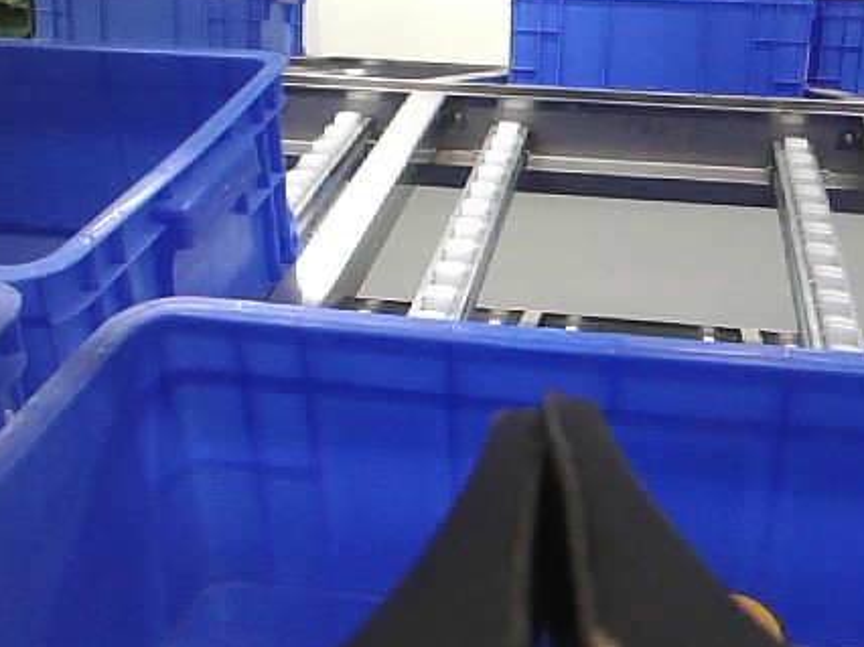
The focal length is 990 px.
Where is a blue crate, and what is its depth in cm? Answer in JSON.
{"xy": [585, 29], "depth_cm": 130.8}
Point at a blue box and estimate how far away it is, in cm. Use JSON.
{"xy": [84, 7], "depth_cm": 168.4}
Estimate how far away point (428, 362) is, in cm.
40.8
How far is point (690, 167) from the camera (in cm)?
101.2
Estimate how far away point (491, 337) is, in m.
0.401
